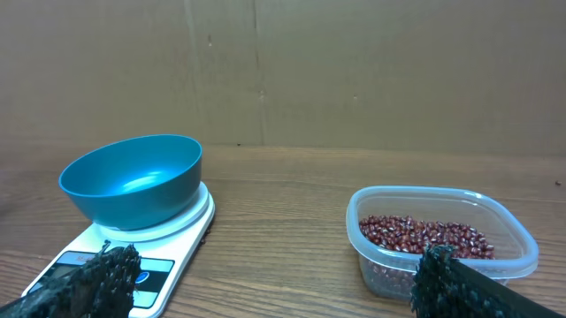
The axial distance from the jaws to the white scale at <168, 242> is 19.7 centimetres.
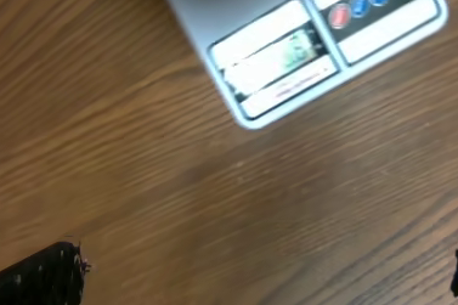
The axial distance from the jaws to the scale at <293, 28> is 18.1 centimetres.
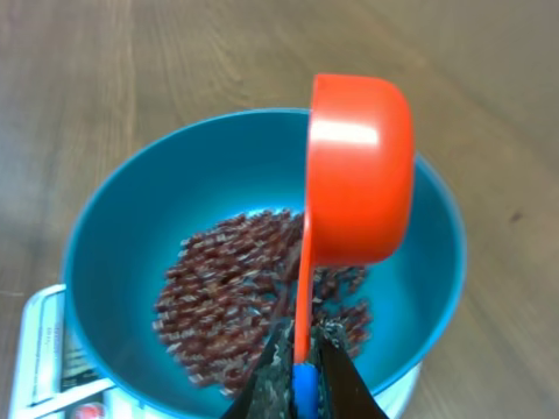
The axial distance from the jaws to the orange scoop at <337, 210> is 1.8 centimetres.
